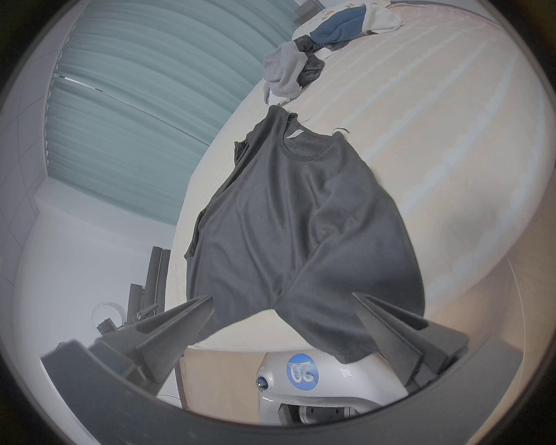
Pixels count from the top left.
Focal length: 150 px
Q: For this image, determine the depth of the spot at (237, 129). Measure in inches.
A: Around 25 inches.
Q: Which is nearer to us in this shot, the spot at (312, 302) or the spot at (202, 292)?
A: The spot at (312, 302).
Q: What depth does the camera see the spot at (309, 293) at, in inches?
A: Around 6 inches.
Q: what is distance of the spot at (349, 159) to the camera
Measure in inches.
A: Around 7 inches.
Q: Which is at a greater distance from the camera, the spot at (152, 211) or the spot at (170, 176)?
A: The spot at (152, 211).
